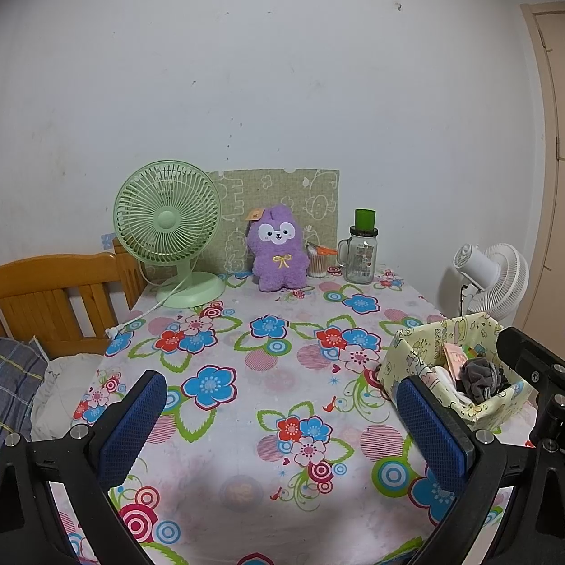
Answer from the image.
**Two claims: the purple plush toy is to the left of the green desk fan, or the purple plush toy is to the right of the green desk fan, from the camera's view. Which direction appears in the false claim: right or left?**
Left

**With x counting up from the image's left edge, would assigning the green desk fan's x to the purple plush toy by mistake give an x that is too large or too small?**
Too small

